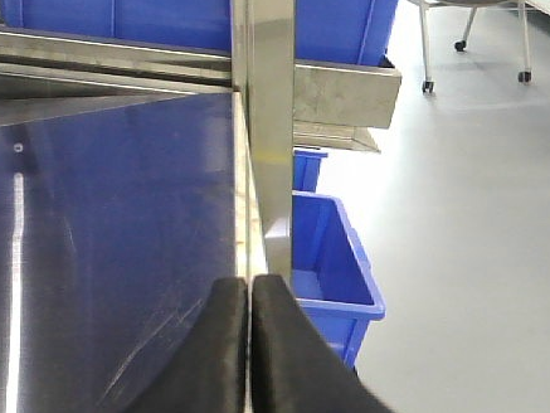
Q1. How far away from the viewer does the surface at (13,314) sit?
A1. The surface at (13,314) sits about 0.335 metres away.

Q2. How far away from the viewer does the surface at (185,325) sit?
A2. The surface at (185,325) sits about 0.332 metres away.

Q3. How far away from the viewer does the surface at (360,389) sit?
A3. The surface at (360,389) sits about 0.081 metres away.

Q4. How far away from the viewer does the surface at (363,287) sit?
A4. The surface at (363,287) sits about 1.083 metres away.

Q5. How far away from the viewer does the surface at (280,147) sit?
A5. The surface at (280,147) sits about 0.684 metres away.

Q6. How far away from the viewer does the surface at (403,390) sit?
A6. The surface at (403,390) sits about 1.352 metres away.

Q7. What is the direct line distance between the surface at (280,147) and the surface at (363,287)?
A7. ~0.470 metres

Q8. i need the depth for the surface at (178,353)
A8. Around 0.087 metres.

